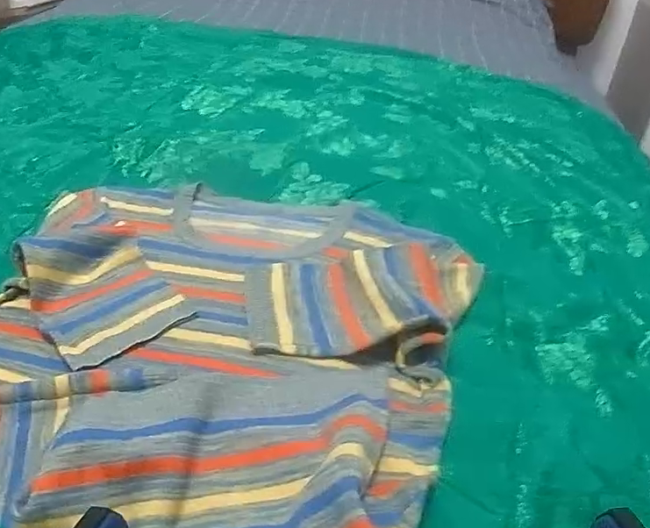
Q1. Is pixel 637,89 less than 100 cm from the camera?
A1. No

Q2. Find the depth of pixel 395,149. Report lengths in centimetres.
A2. 68.8

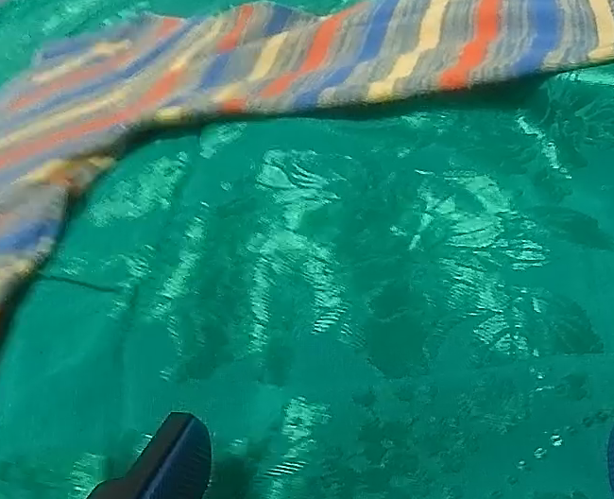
Q3. Is pixel 7,129 less than 20 cm from the camera?
A3. No

Q4. Find the depth of pixel 187,200. Report lengths in centimetres.
A4. 20.8

